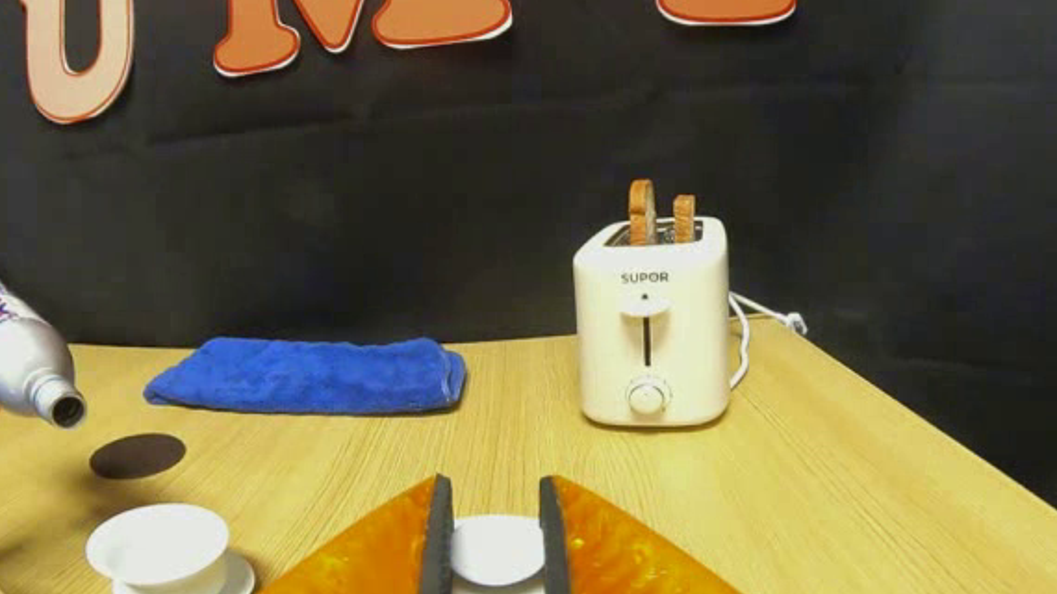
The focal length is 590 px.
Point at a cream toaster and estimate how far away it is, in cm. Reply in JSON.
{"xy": [649, 320], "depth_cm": 41.0}
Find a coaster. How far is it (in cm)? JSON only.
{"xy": [138, 457], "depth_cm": 43.2}
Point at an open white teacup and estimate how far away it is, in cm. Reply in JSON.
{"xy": [160, 548], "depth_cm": 22.4}
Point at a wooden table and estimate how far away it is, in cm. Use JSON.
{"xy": [872, 542], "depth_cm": 22.7}
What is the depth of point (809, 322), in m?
0.61
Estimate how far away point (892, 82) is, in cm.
50.1
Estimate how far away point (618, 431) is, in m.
0.44
